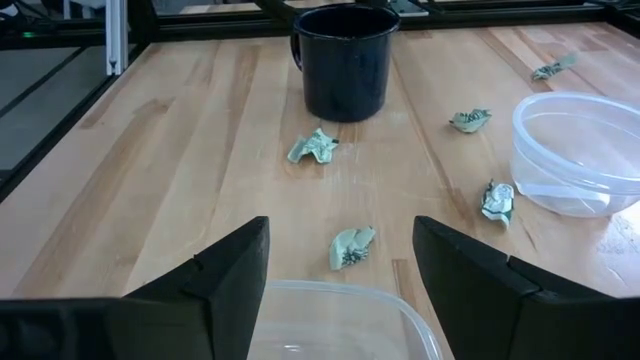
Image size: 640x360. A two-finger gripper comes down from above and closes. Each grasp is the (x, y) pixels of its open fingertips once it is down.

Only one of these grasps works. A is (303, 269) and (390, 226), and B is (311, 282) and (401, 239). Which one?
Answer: A

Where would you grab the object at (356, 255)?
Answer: [[296, 266], [401, 231]]

